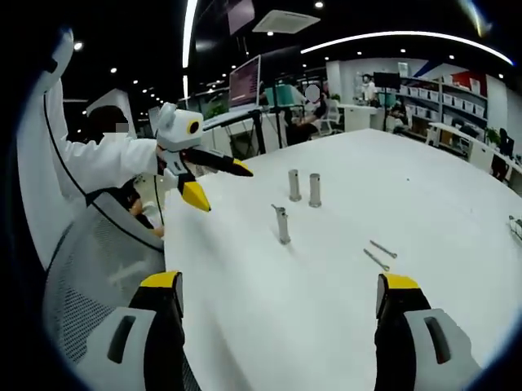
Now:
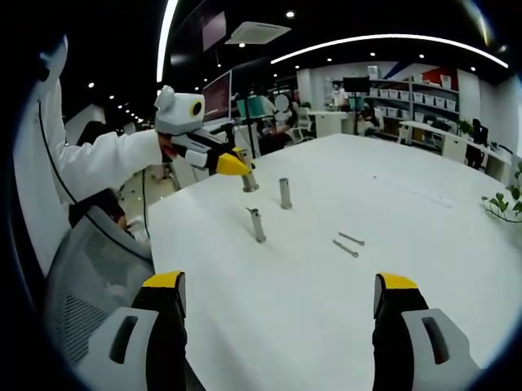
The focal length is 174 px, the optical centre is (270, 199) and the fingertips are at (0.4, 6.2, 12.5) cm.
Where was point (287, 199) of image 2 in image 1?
[317, 197]
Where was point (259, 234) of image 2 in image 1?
[284, 235]
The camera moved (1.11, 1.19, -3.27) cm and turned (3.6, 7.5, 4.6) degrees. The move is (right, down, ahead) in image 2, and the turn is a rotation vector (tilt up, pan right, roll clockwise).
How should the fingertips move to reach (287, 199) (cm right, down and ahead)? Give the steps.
Same point in image 1: (317, 197)
Lens distortion: small
With the camera's turn undone = (317, 197) rotated by (-3.6, -7.5, -4.6) degrees = (293, 205)
Parallax in x = 293 - 287 = 6 px, too small to triangulate
Depth ≈ 37.0 cm
Right of the camera = (x - centre x) × depth / focal length = (287 - 270) × 37.0 / 174 = 3.6 cm
Down from the camera = (y - centre y) × depth / focal length = (199 - 199) × 37.0 / 174 = 0.0 cm
From the fingertips = (right, down, depth) - fingertips = (3.6, 0.0, 37.0) - (0.4, 6.2, 12.5) = (3.2, -6.2, 24.5) cm
Would closing now pinch that exact spot? no
